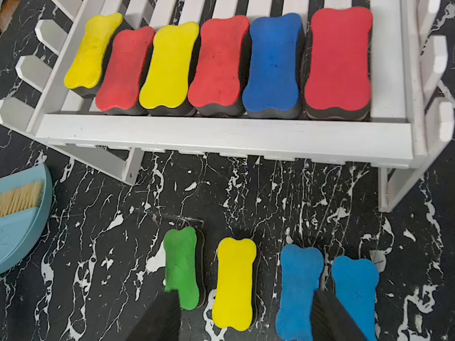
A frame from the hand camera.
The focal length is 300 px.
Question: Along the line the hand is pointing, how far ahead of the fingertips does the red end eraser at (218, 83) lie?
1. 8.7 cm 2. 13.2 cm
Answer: 2. 13.2 cm

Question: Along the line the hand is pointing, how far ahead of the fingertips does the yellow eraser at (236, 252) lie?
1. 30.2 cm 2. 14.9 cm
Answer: 2. 14.9 cm

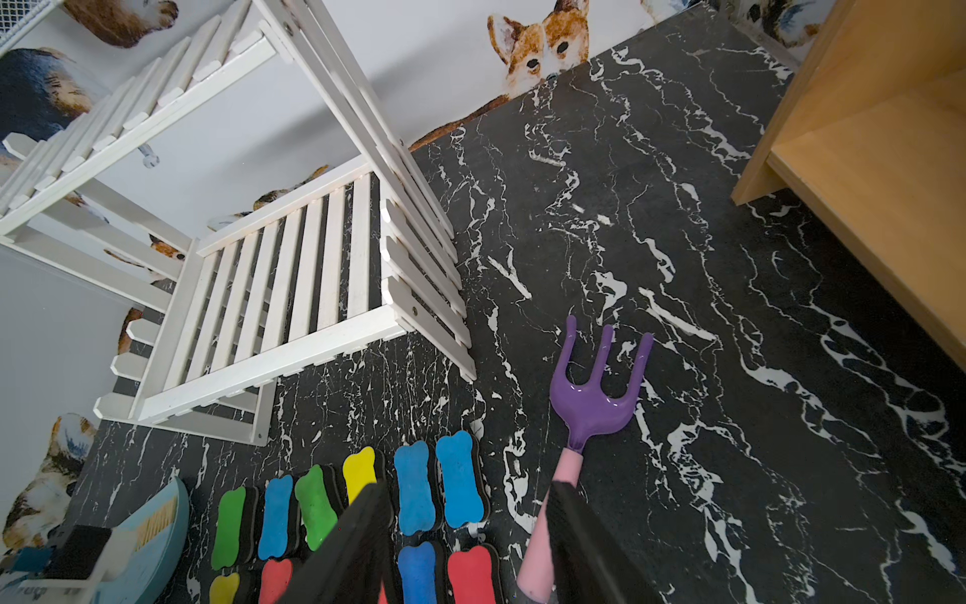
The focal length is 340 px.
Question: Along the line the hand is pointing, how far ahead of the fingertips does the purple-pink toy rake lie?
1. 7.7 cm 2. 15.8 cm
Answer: 2. 15.8 cm

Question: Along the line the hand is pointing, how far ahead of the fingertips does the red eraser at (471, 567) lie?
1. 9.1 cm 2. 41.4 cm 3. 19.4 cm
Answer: 1. 9.1 cm

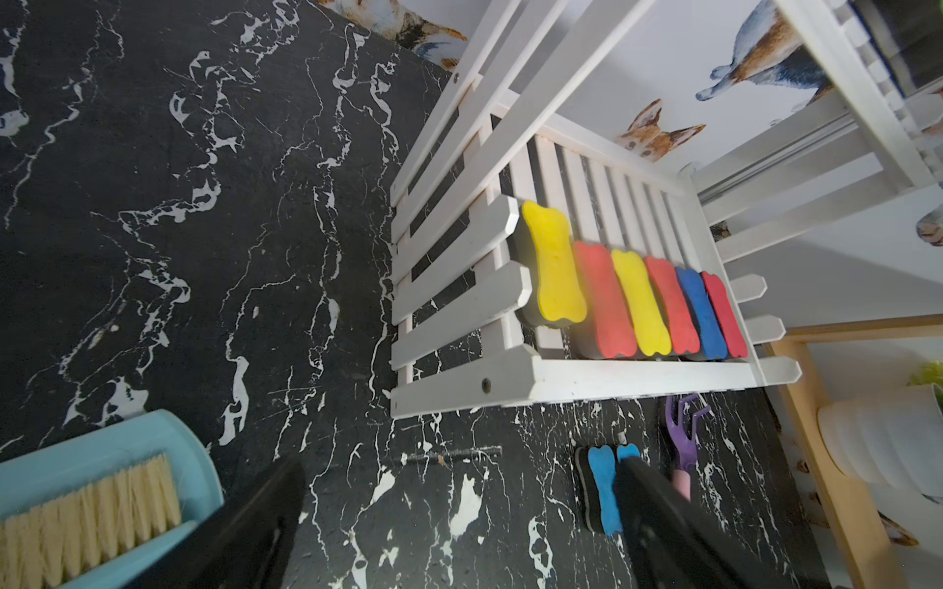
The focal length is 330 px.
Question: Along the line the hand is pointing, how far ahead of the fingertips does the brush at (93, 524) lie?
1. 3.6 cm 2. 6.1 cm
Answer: 1. 3.6 cm

